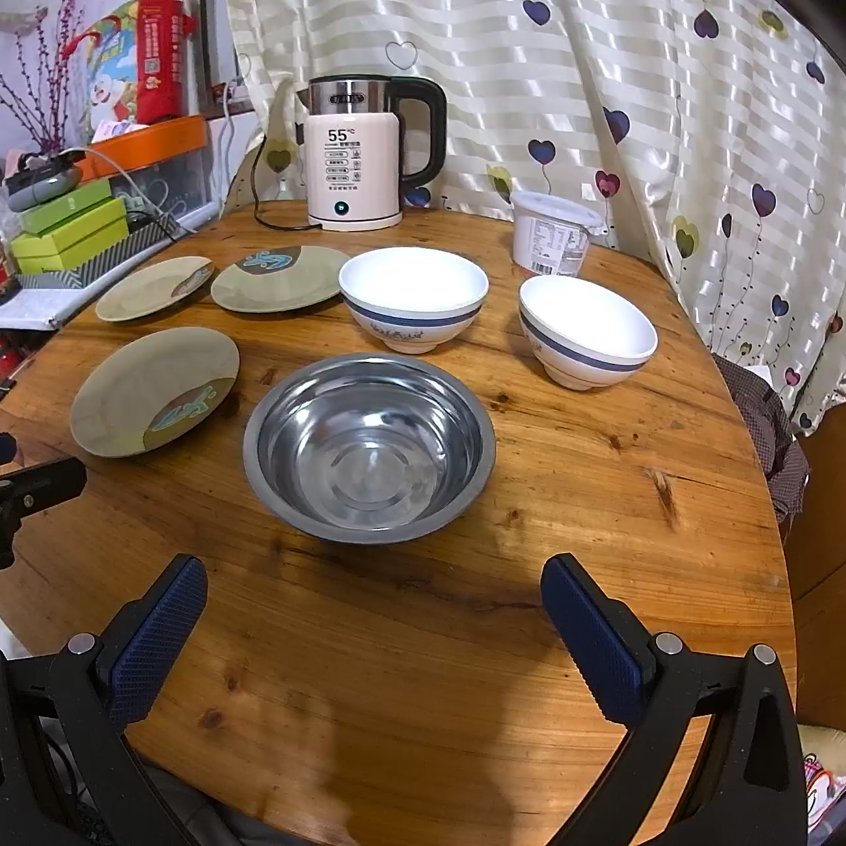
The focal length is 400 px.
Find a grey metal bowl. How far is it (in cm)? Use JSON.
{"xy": [362, 448], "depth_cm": 24.5}
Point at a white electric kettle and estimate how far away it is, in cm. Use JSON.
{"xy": [355, 130], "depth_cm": 40.6}
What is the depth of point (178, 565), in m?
0.092
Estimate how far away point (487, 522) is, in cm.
21.1
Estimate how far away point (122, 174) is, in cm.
49.9
